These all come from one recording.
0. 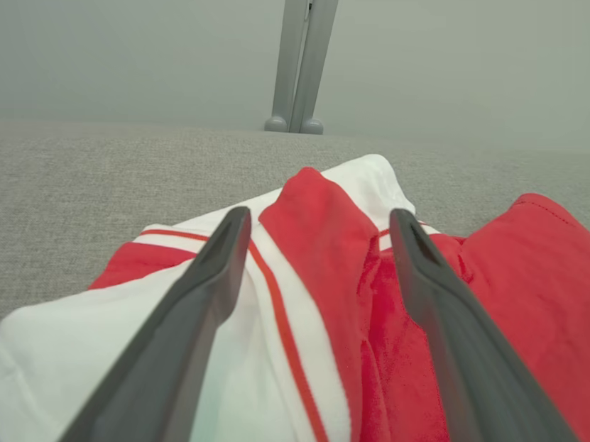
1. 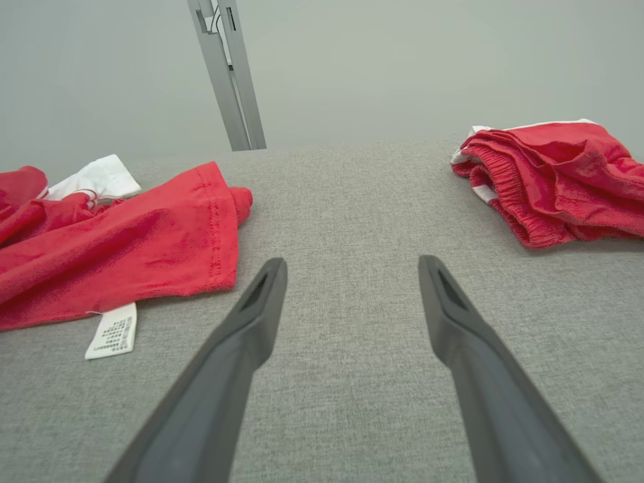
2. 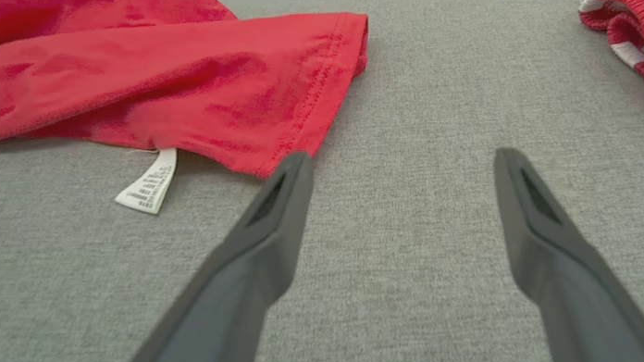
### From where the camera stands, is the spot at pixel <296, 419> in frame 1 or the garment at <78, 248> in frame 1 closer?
the spot at pixel <296, 419> in frame 1

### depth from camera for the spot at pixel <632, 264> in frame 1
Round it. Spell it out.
twenty centimetres

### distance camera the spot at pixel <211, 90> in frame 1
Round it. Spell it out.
sixty-four centimetres

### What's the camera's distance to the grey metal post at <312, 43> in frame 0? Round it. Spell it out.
fifty-three centimetres

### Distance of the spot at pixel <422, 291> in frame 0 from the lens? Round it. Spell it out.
eight centimetres

